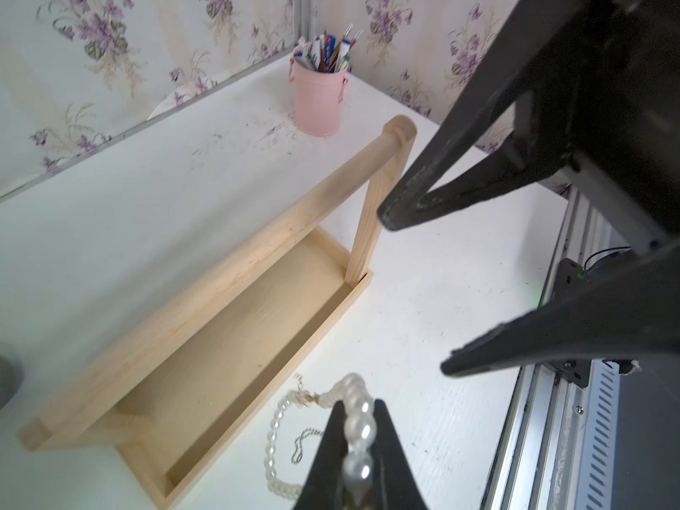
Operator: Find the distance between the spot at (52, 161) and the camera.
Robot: 483 millimeters.
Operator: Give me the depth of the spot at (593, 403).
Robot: 366 millimeters.
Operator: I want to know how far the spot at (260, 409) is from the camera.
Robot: 330 millimeters.
